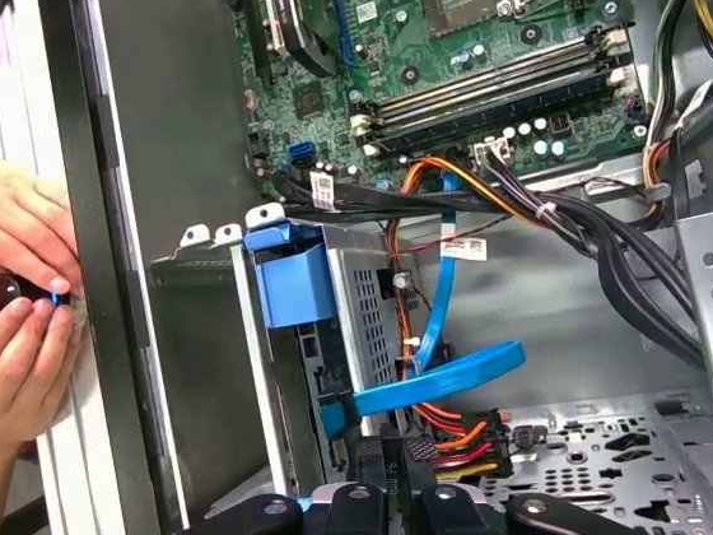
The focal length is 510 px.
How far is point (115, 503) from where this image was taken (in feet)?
1.428

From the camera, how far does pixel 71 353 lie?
434 mm

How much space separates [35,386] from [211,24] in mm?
310

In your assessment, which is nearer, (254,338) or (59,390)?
(254,338)

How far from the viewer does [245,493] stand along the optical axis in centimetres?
23.4

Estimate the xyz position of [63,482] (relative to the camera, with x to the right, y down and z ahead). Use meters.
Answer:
(-0.267, 0.196, 0.459)

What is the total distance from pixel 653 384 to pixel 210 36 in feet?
1.161

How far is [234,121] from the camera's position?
1.126 ft

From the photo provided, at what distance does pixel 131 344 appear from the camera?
0.674 ft

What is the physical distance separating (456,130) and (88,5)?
19.4cm

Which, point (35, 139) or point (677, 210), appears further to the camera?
point (35, 139)

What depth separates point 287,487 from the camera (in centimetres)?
20.0

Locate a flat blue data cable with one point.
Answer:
(447,373)

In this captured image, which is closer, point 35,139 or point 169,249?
point 169,249

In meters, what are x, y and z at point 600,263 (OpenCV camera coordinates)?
(0.102, -0.002, 0.209)

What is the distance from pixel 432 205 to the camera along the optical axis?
26.3 cm

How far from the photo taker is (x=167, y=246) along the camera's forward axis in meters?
0.236

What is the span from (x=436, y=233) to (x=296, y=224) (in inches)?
6.13
